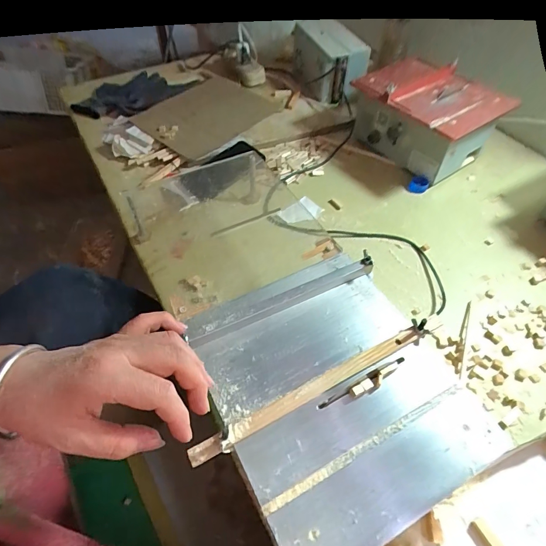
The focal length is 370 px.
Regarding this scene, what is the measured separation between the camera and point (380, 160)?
2.253 ft

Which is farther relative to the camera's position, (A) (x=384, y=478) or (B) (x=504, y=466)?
(B) (x=504, y=466)

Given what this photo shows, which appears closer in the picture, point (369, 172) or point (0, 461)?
point (0, 461)

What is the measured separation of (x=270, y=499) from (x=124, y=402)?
152 millimetres

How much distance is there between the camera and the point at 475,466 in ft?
1.063

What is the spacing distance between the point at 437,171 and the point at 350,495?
1.793ft

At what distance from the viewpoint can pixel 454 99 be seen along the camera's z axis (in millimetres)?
637

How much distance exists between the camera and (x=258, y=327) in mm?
404

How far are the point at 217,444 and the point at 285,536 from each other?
0.293 feet

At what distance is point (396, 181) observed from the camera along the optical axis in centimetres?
66.2

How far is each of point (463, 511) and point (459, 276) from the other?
0.317m

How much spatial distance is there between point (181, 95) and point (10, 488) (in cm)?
57.5

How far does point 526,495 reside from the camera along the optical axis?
386 millimetres

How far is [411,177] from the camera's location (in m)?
0.664

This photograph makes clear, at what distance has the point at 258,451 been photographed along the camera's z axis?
12.90 inches

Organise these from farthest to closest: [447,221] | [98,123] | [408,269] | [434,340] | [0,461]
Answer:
[98,123]
[447,221]
[408,269]
[434,340]
[0,461]

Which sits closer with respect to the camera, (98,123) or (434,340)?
(434,340)

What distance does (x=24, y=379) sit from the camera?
25.0 centimetres

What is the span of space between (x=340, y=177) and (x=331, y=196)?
51 millimetres

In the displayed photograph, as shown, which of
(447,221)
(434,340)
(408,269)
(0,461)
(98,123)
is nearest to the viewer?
(0,461)

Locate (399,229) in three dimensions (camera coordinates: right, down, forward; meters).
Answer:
(0.207, -0.071, 0.600)

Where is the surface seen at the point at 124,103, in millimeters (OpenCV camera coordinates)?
(-269, -306, 667)

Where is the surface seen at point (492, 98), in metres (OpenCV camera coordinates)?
(0.383, -0.303, 0.640)
